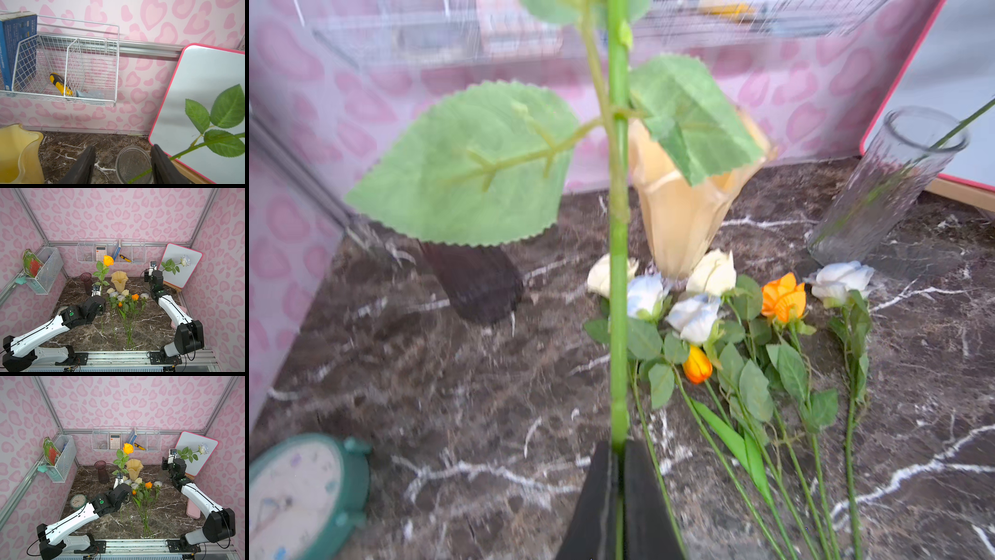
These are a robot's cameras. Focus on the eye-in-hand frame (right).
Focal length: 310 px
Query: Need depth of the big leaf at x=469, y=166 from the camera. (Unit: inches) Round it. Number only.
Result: 3
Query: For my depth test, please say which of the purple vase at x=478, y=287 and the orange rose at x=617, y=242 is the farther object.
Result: purple vase
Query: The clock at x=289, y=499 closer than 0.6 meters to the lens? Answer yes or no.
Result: Yes.
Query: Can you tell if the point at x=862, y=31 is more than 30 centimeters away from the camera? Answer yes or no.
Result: Yes.
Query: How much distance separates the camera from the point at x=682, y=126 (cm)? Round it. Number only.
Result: 8
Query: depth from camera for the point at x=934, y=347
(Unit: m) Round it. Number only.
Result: 0.41
